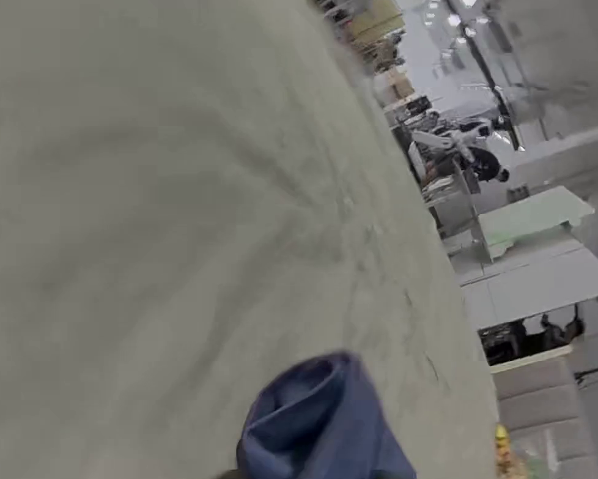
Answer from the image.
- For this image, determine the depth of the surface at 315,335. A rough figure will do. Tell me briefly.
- The surface at 315,335 sits about 7in away.
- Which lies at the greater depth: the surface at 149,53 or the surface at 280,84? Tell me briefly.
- I think the surface at 280,84.
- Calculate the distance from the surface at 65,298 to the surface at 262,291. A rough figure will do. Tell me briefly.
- Approximately 4in.
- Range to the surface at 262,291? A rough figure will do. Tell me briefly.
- The depth is 6in.
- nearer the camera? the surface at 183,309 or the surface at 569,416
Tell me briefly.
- The surface at 183,309, I think.
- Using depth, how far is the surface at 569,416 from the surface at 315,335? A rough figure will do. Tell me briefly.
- Somewhere around 52in.
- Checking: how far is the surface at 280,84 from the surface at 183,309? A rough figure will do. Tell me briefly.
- I get 10in.
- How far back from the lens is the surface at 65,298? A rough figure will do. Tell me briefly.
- About 3in.
